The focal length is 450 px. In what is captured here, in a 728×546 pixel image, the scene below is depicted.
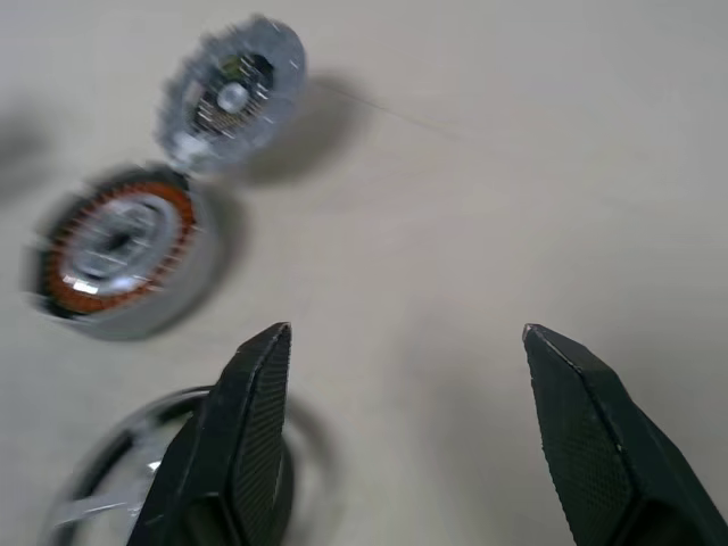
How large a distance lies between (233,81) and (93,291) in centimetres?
12.8

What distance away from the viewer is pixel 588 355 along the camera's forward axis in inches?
3.34

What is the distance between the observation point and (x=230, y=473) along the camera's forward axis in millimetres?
64

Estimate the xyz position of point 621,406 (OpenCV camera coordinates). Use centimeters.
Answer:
(4.2, 2.2, 7.3)

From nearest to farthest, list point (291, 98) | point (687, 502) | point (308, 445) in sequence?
point (687, 502) → point (308, 445) → point (291, 98)

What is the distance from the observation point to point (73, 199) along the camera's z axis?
9.42 inches

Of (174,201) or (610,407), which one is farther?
(174,201)

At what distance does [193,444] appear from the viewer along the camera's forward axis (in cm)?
6.8

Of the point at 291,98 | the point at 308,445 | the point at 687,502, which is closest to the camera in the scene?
the point at 687,502

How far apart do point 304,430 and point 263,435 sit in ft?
0.294

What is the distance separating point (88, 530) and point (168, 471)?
0.425 feet

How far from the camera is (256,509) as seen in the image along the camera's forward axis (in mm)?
72

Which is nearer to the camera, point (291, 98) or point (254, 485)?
point (254, 485)

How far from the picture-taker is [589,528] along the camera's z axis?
73 millimetres

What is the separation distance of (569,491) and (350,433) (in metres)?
0.085

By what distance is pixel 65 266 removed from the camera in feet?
0.706

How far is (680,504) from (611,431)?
12mm

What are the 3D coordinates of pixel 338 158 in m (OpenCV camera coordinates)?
(-0.011, -0.062, 0.245)

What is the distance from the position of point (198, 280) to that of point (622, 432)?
18.7 centimetres

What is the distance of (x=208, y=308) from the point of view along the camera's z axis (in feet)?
0.708

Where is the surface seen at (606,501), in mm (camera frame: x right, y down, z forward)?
(38, 35, 69)

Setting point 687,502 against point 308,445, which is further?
point 308,445

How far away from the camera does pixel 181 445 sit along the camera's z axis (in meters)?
0.069
